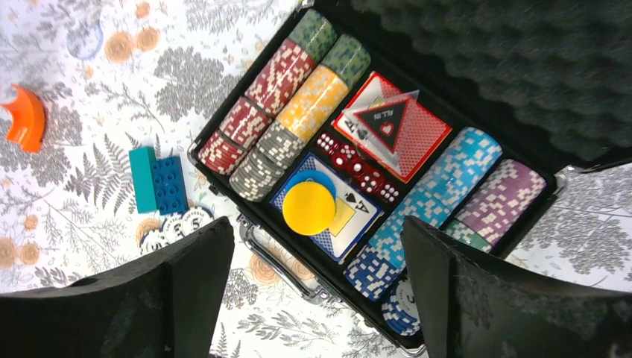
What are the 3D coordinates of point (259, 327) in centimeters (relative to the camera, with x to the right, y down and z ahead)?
(-6.4, 15.5, 34.5)

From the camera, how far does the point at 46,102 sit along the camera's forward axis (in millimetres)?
415

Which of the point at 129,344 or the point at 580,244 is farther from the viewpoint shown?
the point at 580,244

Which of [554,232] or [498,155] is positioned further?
[554,232]

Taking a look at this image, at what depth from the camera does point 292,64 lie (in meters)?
0.31

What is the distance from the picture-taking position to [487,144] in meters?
0.27

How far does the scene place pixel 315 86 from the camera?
300 mm

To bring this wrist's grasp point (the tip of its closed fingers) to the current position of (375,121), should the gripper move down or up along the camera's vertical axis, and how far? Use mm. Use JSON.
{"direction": "up", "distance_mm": 74}

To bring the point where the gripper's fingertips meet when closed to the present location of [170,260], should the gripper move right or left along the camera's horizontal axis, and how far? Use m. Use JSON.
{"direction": "left", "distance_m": 0.041}

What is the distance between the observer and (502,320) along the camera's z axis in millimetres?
66

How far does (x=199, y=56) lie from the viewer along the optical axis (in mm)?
377

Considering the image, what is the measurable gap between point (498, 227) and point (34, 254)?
530 mm

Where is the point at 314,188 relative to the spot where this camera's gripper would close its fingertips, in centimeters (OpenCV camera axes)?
(-0.3, -1.3, 15.2)

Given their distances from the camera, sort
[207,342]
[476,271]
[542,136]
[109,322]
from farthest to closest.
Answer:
[542,136] → [207,342] → [476,271] → [109,322]

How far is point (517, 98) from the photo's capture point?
253mm

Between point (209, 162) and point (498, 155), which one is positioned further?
point (209, 162)

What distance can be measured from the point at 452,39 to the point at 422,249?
203 mm

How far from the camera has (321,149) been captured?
1.038ft

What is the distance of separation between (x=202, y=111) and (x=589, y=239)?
414 millimetres

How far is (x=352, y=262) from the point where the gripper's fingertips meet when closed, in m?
0.16

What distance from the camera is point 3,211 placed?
417mm

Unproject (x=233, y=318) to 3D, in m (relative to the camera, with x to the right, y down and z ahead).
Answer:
(-0.093, 0.149, 0.351)

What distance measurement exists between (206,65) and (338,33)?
0.17 meters

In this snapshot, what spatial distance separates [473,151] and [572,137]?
0.231 ft

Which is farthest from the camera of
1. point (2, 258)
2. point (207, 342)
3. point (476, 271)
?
point (2, 258)

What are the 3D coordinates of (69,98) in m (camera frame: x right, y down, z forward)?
(-0.320, -0.108, 0.409)
